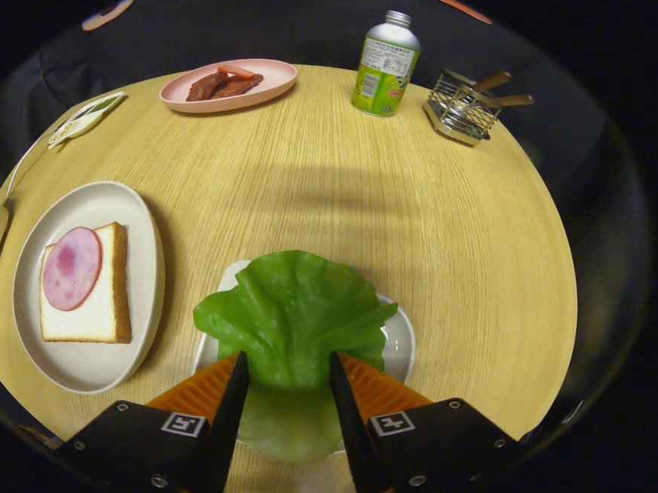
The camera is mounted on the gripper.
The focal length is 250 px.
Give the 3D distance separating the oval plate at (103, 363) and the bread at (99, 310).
5.4 cm.
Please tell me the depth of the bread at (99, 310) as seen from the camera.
11.8 cm.
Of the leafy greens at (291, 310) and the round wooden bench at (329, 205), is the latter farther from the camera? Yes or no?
Yes.
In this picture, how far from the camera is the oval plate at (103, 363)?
11.2 cm.
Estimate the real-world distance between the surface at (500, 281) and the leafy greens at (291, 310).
20.5 cm.
